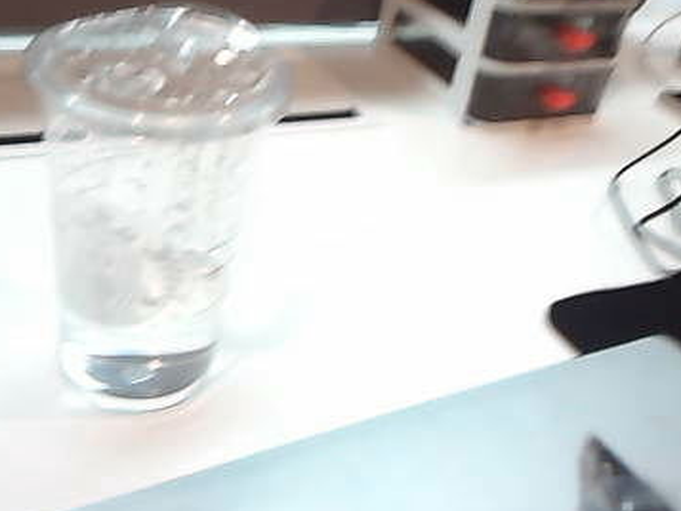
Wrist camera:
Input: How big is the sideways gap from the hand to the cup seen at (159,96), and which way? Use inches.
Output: Should be 2.0 inches to the left.
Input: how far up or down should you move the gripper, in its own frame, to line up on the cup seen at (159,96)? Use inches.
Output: It's 2.1 inches down.
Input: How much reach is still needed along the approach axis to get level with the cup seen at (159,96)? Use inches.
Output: About 7.8 inches, forward only.
